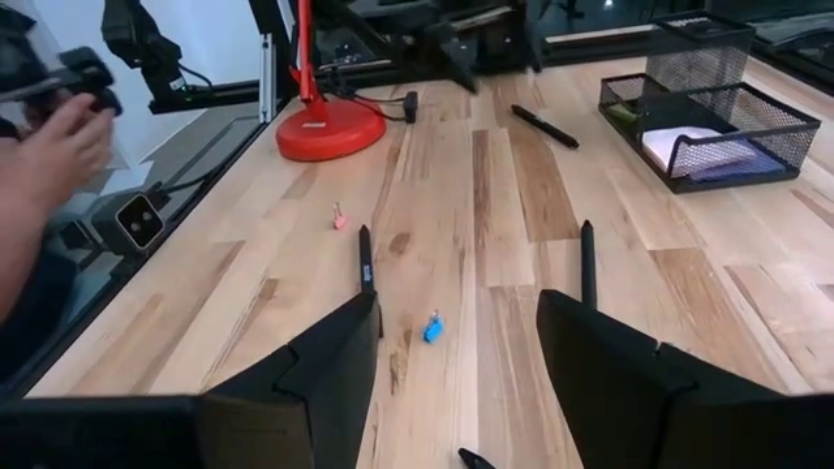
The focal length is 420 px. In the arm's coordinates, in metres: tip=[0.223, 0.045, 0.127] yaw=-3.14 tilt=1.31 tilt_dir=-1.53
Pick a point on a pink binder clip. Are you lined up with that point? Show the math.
Pink binder clip: at (339, 219)
Spot straight below the gripper: below the picture
Gap right in the picture ~ -0.121 m
Gap up in the picture ~ 0.270 m
Picture right, in the arm's axes = (cos(yaw), sin(yaw)) = (cos(-3.14), sin(-3.14)) = (-1.000, -0.002)
Picture up, in the arm's axes = (-sin(yaw), cos(yaw)) = (0.002, -1.000)
Move = gap right * picture right + gap up * picture up = -0.121 * (-1.000, -0.002) + 0.270 * (0.002, -1.000) = (0.122, -0.270) m
Target = tip + move = (0.223, 0.045) + (0.122, -0.270) = (0.345, -0.225) m
Length of the move = sqrt(0.122**2 + (-0.270)**2) = 0.296 m
Lined up (within 0.02 m)? 0.296 >= 0.02, so no
